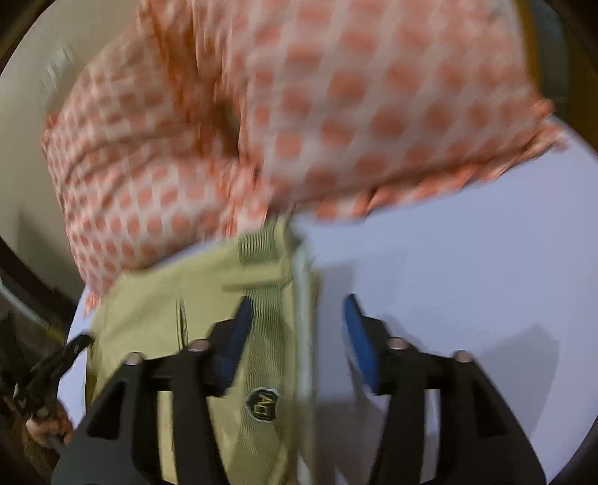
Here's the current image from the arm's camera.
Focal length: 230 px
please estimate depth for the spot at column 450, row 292 5.5 inches
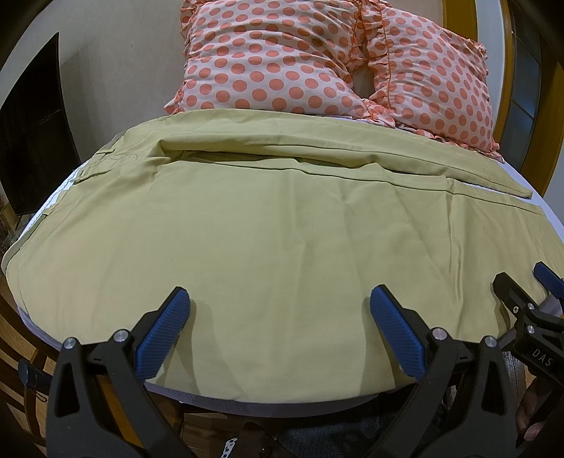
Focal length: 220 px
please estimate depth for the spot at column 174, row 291 3.9 inches
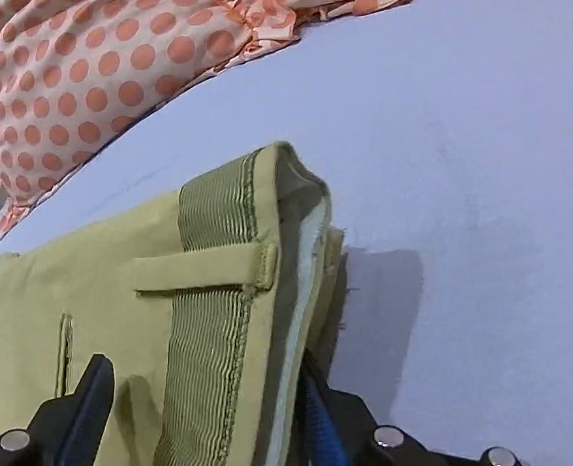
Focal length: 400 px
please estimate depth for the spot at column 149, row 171 12.1 inches
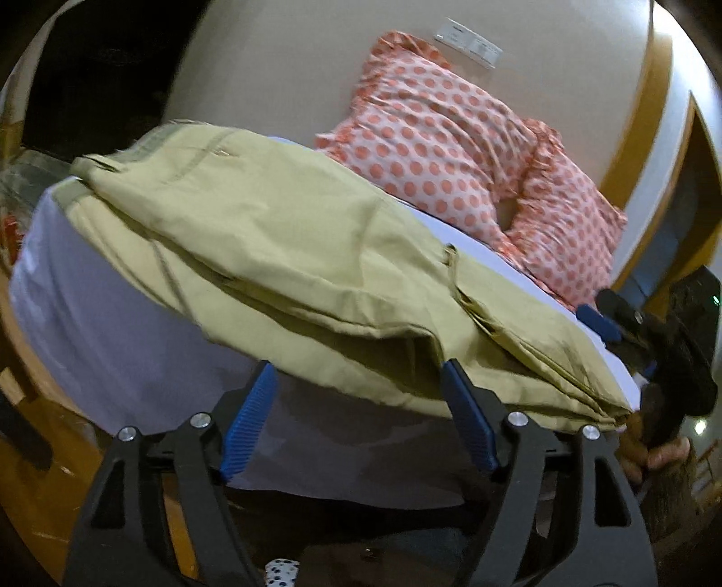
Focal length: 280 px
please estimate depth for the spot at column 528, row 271 23.1 inches
